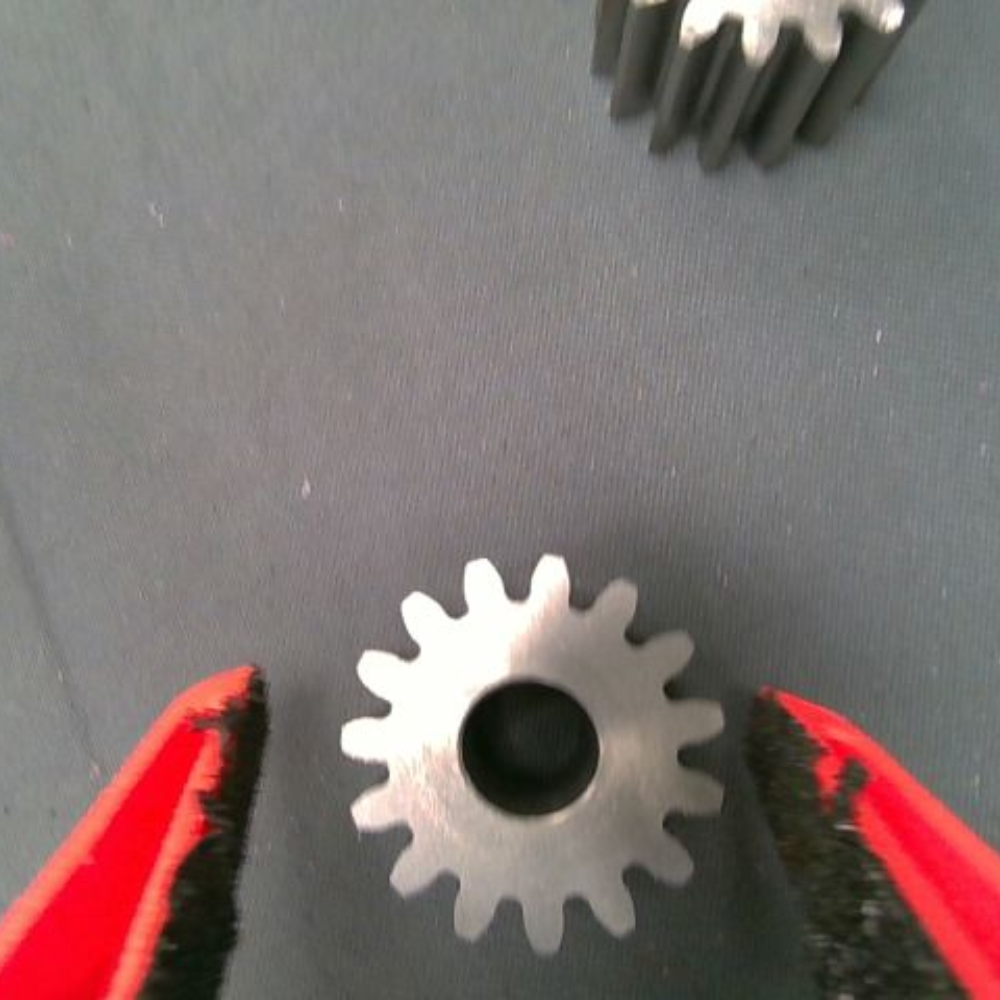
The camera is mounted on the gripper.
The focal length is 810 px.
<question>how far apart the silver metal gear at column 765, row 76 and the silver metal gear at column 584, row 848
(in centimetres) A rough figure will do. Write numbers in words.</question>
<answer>ten centimetres</answer>
